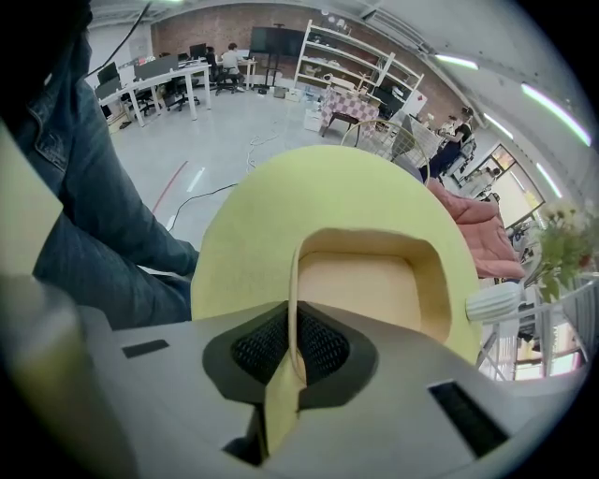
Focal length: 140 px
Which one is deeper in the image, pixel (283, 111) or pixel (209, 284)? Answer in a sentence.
It would be pixel (283, 111).
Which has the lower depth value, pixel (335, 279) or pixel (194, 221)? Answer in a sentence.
Pixel (335, 279) is closest.
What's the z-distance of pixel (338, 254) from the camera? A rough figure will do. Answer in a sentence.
That's 0.14 metres.
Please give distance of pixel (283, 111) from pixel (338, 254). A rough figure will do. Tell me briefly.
~2.99 metres
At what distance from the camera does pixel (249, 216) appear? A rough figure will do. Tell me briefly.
Roughly 0.16 metres from the viewpoint.
